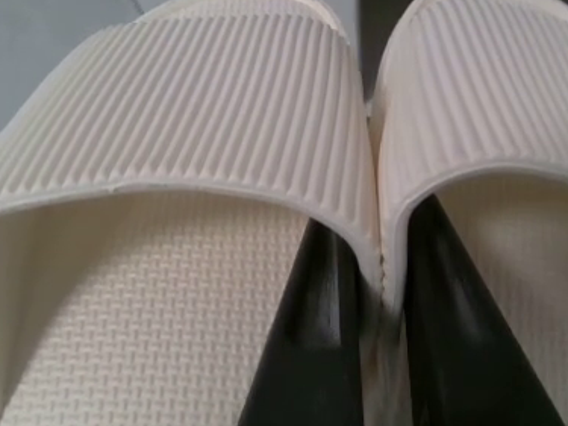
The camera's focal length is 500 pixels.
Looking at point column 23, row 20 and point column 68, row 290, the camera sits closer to point column 68, row 290.
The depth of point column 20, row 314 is 13.7cm.
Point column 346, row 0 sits 43.5cm from the camera.
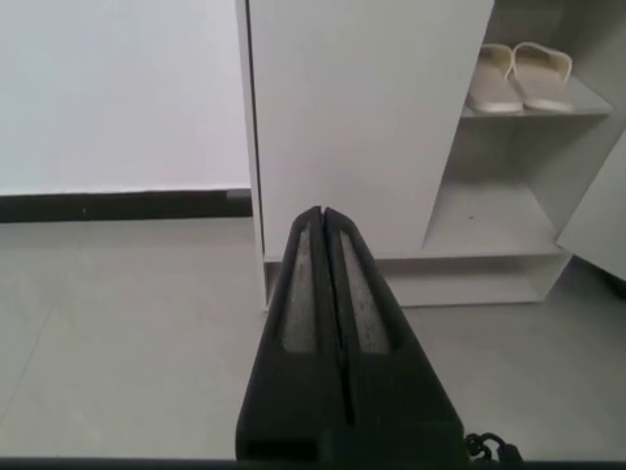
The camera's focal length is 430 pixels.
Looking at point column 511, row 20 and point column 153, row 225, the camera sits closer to point column 511, row 20.
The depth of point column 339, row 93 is 50.4cm.
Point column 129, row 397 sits 64.6cm from the camera.
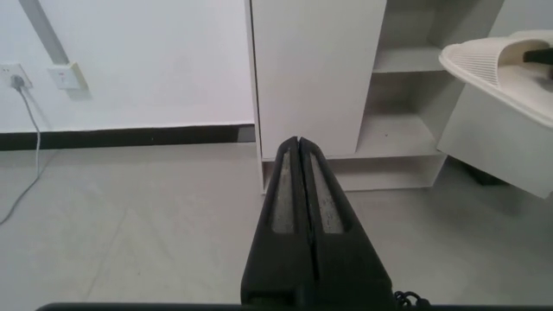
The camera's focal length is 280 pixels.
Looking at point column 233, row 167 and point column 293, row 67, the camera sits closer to point column 293, row 67.
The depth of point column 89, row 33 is 79.9cm.
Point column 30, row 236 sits 76.2cm from the camera.
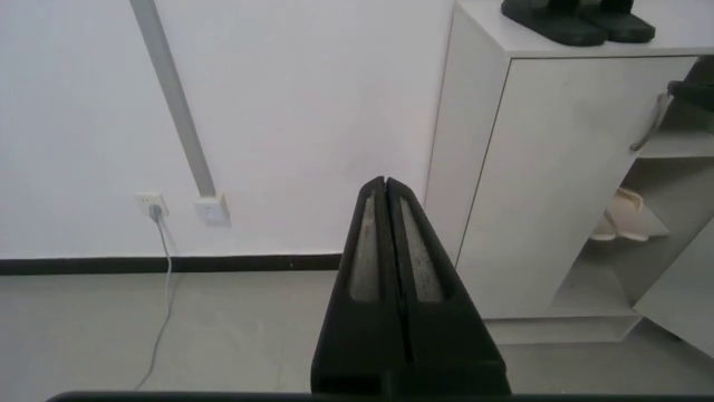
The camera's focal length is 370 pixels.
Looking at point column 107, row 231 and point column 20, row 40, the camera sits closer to point column 20, row 40.
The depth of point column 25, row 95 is 78.6cm.
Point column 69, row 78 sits 76.7cm from the camera.
